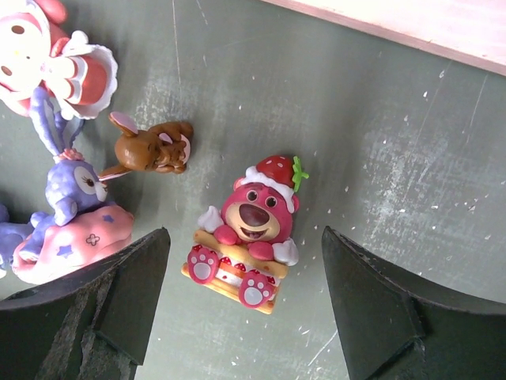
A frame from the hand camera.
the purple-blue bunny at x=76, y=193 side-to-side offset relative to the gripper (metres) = left: 0.084
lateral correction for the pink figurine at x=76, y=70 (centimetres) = left: 7.9
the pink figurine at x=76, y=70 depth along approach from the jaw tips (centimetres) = 5.5
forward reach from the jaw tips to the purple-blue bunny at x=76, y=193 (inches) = 0.7
